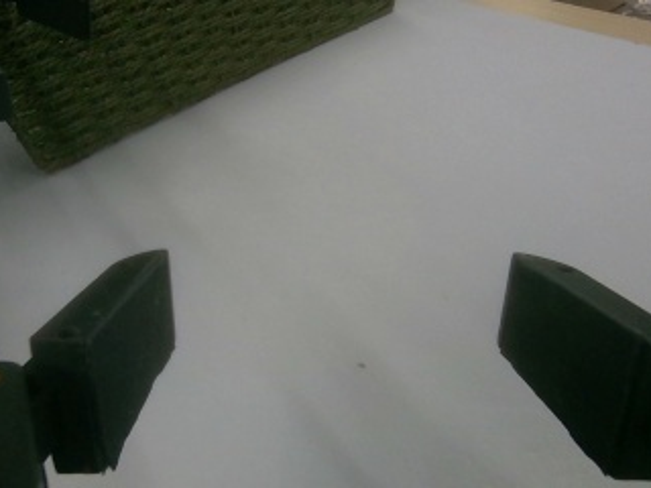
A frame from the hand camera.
farther of the point at (379, 218) and the point at (200, 344) = the point at (379, 218)
the point at (277, 413) vs the point at (426, 255) farther = the point at (426, 255)
the point at (275, 275) camera distance = 241 mm
